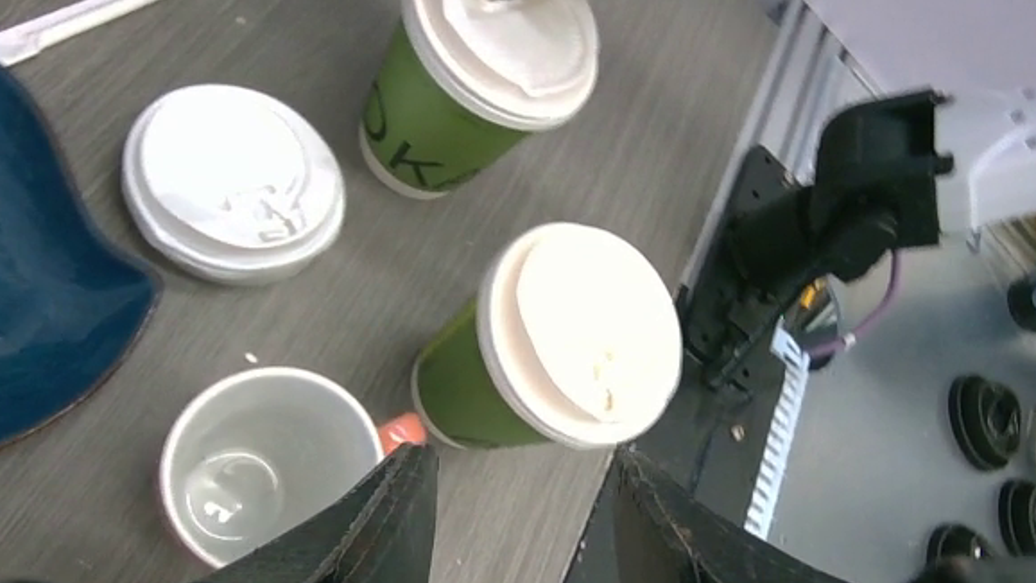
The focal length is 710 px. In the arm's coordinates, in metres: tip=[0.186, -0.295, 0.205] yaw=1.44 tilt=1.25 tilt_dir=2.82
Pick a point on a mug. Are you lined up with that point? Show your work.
Mug: pixel (259, 469)
Going straight down, the gripper lands at: (301, 534)
Gap right in the picture ≈ -0.021 m
Gap up in the picture ≈ 0.026 m
Picture right, in the arm's axes = (cos(yaw), sin(yaw)) = (cos(1.44), sin(1.44)) = (0.130, 0.991)
Picture up, in the arm's axes = (-sin(yaw), cos(yaw)) = (-0.991, 0.130)
Move = gap right × picture right + gap up × picture up = -0.021 × (0.130, 0.991) + 0.026 × (-0.991, 0.130) = (-0.028, -0.017) m
Goal = tip + move = (0.186, -0.295) + (-0.028, -0.017) = (0.158, -0.312) m
Length of the move = √((-0.028)² + (-0.017)²) = 0.033 m
Lined up (within 0.02 m)? 0.033 ≥ 0.02, so no
